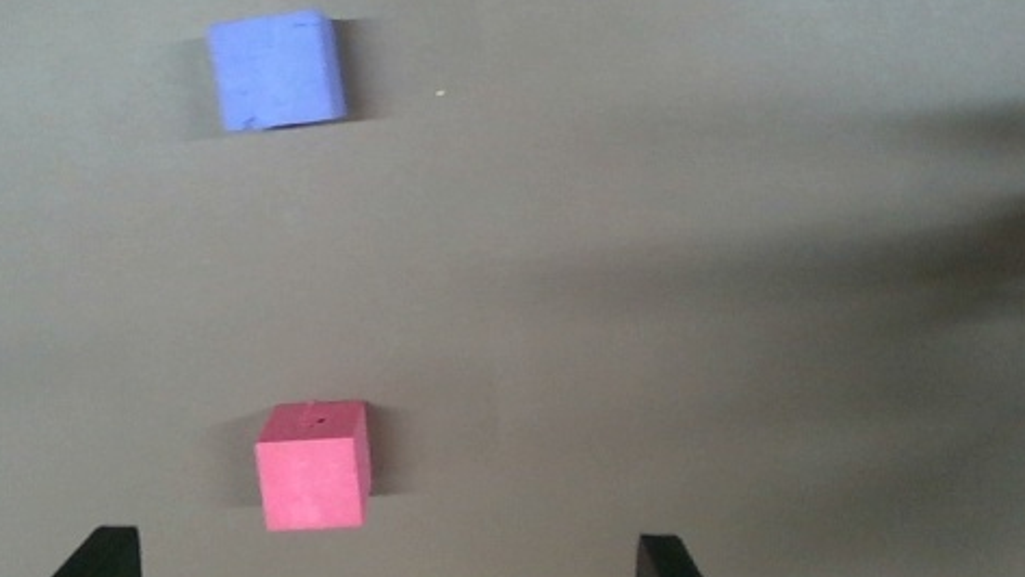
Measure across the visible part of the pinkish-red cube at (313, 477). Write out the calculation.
True size ≈ 8.1 cm
Opposite edges: (313, 402), (313, 530)
Apparent size = 530 − 402 = 128 px
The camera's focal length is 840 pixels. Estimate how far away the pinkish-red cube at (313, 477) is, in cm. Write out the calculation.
Depth = focal length × true size ÷ apparent size = 840 × 8.1 ÷ 128 = 53.2 cm
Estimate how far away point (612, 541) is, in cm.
58.1
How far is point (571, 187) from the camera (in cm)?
52.9
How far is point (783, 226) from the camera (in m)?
0.53
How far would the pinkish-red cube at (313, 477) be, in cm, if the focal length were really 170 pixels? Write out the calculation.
Depth = focal length × true size ÷ apparent size = 170 × 8.1 ÷ 128 = 10.8 cm
